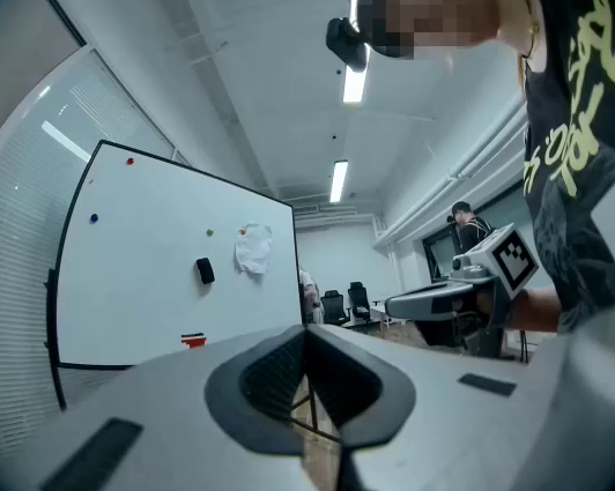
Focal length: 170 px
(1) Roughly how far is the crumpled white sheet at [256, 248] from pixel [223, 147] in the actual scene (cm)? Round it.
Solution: 239 cm
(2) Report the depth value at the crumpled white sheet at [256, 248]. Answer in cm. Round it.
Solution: 88 cm
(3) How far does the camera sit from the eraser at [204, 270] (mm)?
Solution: 635 mm
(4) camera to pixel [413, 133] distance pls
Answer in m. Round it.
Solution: 2.34 m
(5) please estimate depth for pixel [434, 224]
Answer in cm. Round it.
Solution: 249 cm
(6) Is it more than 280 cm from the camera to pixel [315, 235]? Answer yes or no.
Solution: yes
